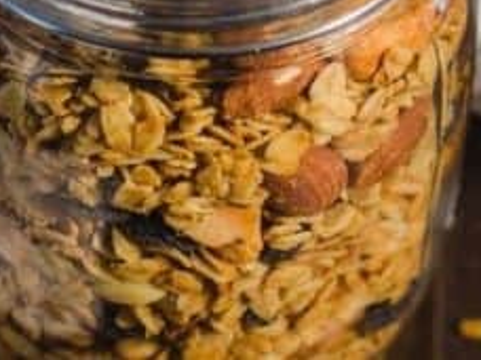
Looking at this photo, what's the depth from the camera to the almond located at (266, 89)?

Seen from the camera, the almond located at (266, 89) lies at a depth of 52.8 cm.

